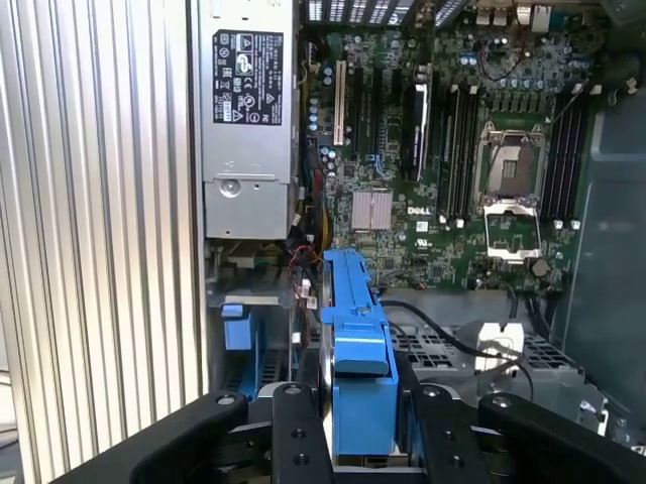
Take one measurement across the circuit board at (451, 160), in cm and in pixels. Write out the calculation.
True size ≈ 29.4 cm
Edges: (447, 288), (457, 22)
Size in the image = sqrt((457 - 447)^2 + (288 - 22)^2) = 266 px
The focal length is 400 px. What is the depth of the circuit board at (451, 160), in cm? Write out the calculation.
Depth = focal length * true size / size in the image = 400 * 29.4 / 266 = 44.2 cm
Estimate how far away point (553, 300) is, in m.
0.502
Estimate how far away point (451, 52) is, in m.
0.423
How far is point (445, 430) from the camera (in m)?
0.096
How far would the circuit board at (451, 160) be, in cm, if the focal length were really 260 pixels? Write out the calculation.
Depth = focal length * true size / size in the image = 260 * 29.4 / 266 = 28.7 cm
